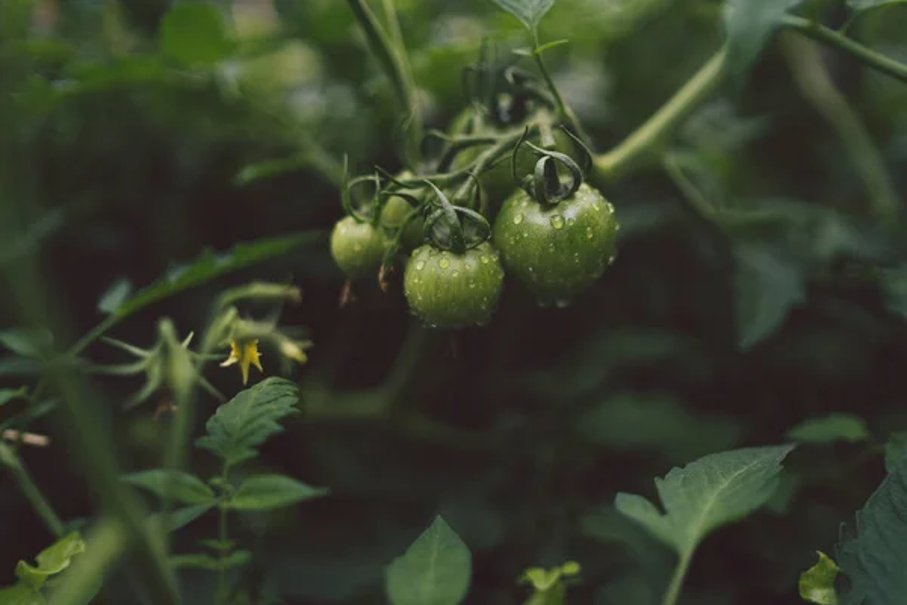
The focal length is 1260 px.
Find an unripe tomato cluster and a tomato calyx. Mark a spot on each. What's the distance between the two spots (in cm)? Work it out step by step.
Unripe tomato cluster: pixel (482, 260), depth: about 32.9 cm
Tomato calyx: pixel (551, 173), depth: about 32.8 cm
Difference across the image: about 2.9 cm
Depth difference = 32.9 - 32.8 = 0.1 cm
Total distance = sqrt(difference across the image^2 + depth difference^2) = sqrt(2.9^2 + 0.1^2) = 2.9 cm
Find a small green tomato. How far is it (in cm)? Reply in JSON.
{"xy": [557, 242], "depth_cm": 32.7}
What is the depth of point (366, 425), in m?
0.487
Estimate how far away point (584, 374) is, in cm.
47.0
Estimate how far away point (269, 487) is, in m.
0.313
